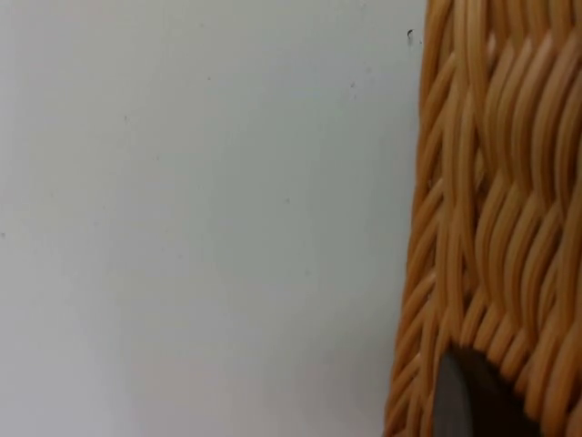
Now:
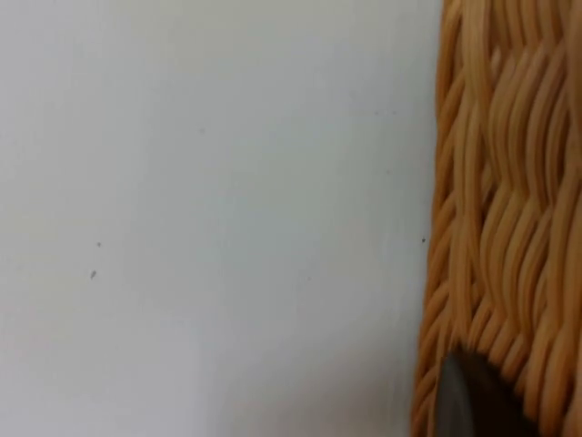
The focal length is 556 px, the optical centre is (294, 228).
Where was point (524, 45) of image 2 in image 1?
moved
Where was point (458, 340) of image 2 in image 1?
moved
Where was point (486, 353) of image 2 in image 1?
on the gripper
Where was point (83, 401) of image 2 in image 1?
out of view
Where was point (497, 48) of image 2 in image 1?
moved
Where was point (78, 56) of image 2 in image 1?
out of view
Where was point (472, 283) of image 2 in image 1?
moved
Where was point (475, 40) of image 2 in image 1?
moved
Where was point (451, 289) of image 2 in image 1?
moved
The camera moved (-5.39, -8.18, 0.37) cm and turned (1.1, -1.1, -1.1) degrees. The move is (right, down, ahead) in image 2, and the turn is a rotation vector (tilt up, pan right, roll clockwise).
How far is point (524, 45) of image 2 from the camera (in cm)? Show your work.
Same point in image 1: it moved, so can't triangulate
Estimated depth ≈ 10.4 cm
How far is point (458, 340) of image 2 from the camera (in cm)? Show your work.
Same point in image 1: it moved, so can't triangulate
Estimated depth ≈ 12.2 cm
